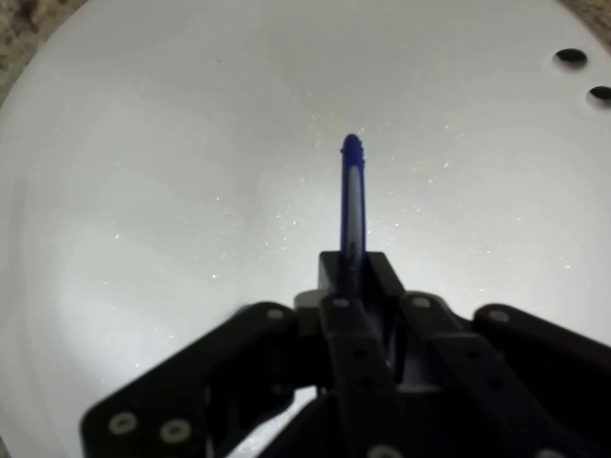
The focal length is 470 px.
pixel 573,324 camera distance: 27.8 cm
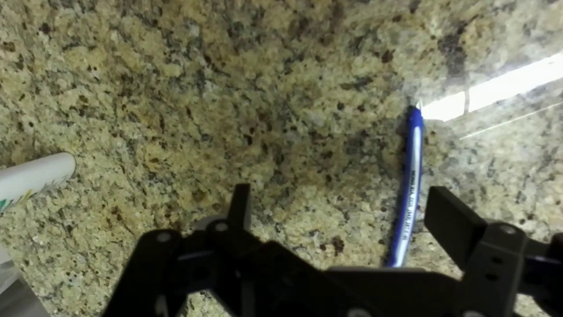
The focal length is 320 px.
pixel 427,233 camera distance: 21.0 cm
